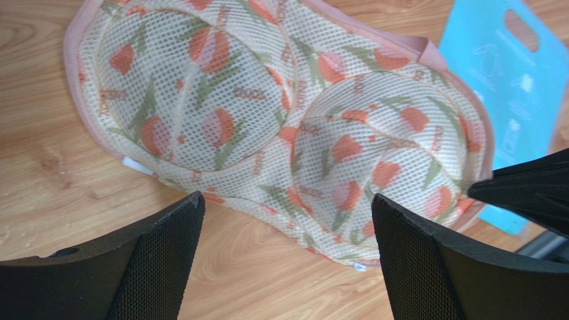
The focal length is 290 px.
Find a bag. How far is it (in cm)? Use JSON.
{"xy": [289, 110], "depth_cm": 22.4}
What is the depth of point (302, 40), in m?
0.219
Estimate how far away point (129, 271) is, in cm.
7.9
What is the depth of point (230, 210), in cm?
25.7
